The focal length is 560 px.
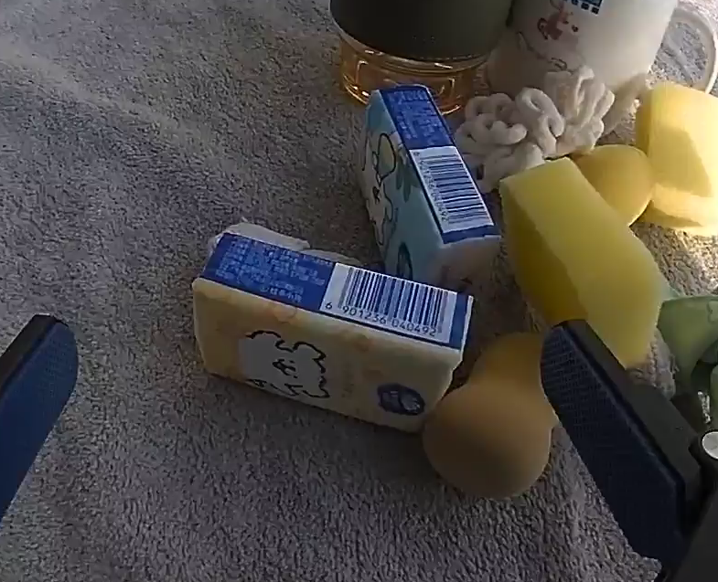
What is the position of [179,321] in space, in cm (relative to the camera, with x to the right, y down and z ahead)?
(-6.4, 1.2, 19.6)

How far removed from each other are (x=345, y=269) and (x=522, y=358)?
64 millimetres

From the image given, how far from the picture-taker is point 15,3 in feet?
0.954

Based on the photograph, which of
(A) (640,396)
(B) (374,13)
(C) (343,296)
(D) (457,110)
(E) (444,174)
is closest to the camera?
(A) (640,396)

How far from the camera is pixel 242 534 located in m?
0.162

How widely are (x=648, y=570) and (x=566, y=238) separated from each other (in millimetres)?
124

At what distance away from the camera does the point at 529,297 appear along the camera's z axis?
0.599ft

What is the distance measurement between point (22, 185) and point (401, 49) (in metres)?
0.180

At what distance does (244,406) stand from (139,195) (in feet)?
0.336

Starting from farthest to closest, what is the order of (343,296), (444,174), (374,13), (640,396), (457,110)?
(457,110) → (374,13) → (444,174) → (343,296) → (640,396)

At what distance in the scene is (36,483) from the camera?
15.7 cm

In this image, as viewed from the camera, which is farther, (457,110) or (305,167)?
(457,110)

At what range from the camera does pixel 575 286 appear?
0.504ft

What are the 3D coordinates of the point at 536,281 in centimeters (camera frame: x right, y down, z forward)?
(5.5, -0.1, 17.1)

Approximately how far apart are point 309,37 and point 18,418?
27.3cm

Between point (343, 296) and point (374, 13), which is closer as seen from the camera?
point (343, 296)

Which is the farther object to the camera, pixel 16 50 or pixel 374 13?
pixel 16 50

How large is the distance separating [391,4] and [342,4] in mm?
28

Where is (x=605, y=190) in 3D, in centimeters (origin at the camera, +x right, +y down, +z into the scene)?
(10.0, -3.6, 21.1)

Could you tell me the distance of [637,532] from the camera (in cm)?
7.7

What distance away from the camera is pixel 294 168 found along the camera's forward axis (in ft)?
0.795

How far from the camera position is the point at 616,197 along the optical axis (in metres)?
0.212

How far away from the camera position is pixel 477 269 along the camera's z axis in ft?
0.589
